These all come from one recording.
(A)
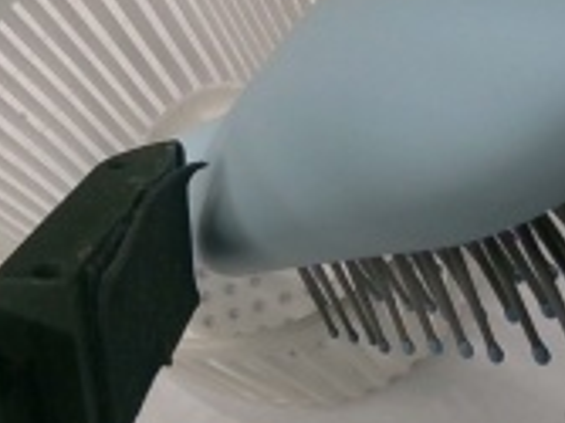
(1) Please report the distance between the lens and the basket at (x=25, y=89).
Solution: That's 20.8 cm.
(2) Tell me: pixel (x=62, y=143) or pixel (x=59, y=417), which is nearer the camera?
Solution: That would be pixel (x=59, y=417).
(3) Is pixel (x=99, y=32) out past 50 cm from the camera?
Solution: no
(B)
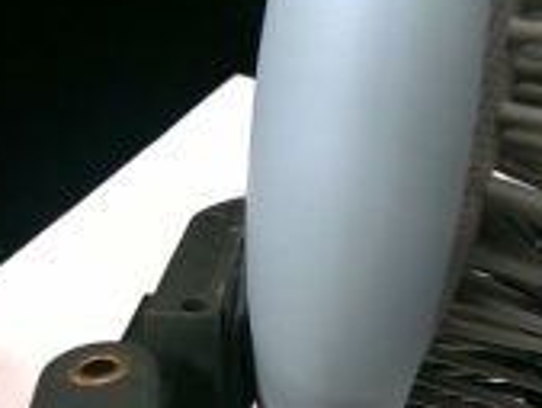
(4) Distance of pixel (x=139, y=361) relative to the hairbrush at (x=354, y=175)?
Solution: Best guess: 3.3 cm.
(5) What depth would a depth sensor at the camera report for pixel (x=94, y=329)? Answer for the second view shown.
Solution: Pixel (x=94, y=329) sits about 48.5 cm away.
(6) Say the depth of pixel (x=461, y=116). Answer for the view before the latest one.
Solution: The camera is 5.0 cm from pixel (x=461, y=116).
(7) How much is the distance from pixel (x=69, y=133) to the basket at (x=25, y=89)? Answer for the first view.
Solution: Approximately 1.9 cm.
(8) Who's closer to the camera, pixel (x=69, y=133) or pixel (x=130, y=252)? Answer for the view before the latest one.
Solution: Pixel (x=130, y=252).
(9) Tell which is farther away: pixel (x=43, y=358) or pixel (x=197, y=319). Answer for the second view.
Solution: That would be pixel (x=43, y=358).
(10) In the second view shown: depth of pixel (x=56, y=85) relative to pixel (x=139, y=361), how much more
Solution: Roughly 116.1 cm farther from the camera.
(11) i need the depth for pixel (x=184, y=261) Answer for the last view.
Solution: Looks like 8.7 cm.
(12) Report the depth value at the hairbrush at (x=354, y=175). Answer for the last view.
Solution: It's roughly 5.6 cm from the lens.
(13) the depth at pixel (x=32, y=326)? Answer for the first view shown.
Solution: That's 7.2 cm.
